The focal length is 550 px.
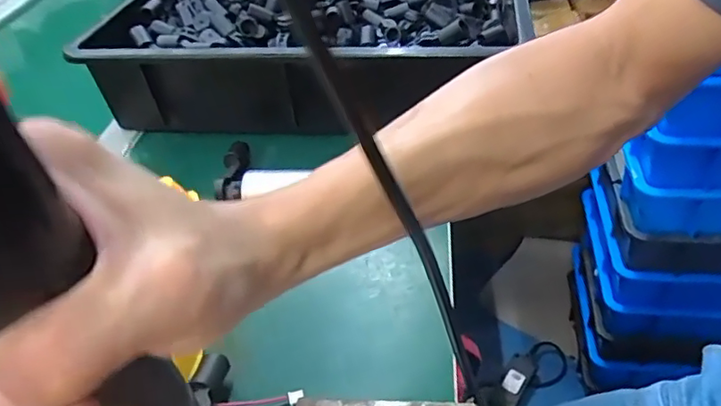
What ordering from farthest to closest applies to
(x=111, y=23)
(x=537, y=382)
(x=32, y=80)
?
(x=32, y=80) > (x=537, y=382) > (x=111, y=23)

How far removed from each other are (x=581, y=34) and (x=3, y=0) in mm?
1060

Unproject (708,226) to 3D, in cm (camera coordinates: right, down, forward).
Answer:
(44.3, 2.9, 68.0)

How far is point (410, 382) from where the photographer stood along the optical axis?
0.349 m

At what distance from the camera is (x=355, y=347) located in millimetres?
347

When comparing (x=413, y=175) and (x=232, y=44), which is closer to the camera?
(x=413, y=175)

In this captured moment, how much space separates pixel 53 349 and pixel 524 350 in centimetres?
112.9

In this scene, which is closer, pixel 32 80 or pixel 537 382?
pixel 537 382

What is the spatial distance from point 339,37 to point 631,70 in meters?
0.339

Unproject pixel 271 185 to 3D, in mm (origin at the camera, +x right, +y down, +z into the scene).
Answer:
(-68, -14, 425)

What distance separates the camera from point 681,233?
0.695 m

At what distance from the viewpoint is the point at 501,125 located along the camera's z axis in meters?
0.243

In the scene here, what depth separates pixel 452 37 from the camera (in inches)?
18.97

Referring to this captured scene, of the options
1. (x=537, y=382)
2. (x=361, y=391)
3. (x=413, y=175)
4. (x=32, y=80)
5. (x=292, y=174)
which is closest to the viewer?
(x=413, y=175)

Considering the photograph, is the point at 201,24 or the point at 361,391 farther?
the point at 201,24

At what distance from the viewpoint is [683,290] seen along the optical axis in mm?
799

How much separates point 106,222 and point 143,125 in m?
0.434

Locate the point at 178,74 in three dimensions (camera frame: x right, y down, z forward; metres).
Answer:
(-0.167, -0.119, 0.506)

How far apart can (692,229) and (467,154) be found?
1.947ft

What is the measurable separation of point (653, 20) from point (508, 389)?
0.954m

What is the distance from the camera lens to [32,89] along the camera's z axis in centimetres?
137.8

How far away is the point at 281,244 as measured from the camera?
0.634ft

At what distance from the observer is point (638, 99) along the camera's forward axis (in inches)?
10.62
